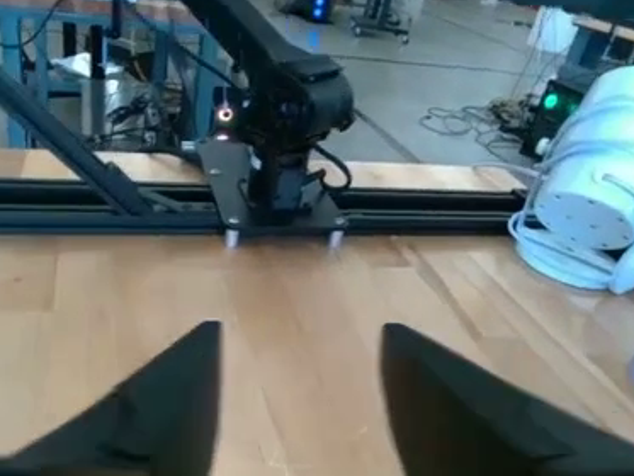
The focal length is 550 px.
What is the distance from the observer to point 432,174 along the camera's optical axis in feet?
2.520

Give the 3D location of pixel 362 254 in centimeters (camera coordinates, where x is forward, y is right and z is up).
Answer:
(55.4, 4.3, -1.6)

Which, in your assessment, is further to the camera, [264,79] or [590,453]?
[264,79]

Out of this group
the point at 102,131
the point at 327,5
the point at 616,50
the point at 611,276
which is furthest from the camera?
the point at 327,5

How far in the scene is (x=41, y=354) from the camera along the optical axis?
0.352 metres

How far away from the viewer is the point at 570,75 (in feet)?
11.623

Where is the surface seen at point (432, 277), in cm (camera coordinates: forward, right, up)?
(53.9, 10.8, -3.8)

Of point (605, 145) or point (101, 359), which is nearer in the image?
point (101, 359)

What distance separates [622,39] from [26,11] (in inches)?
133.26

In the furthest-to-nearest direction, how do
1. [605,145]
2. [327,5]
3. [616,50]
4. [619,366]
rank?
[327,5], [616,50], [605,145], [619,366]

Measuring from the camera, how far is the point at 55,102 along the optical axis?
8.775 feet

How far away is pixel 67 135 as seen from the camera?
1.448ft

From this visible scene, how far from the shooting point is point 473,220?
2.076 feet

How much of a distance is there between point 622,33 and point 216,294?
3.609 meters

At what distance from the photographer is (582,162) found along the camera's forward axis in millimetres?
538

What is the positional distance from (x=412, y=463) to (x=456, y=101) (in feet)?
14.780

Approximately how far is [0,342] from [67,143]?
6.88 inches

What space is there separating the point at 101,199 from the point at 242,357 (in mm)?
226

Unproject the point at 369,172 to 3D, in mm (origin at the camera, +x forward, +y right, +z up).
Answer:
(732, 66, 85)

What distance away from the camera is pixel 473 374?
3.28 inches

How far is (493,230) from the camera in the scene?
64.6 cm

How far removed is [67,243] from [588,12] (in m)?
0.417
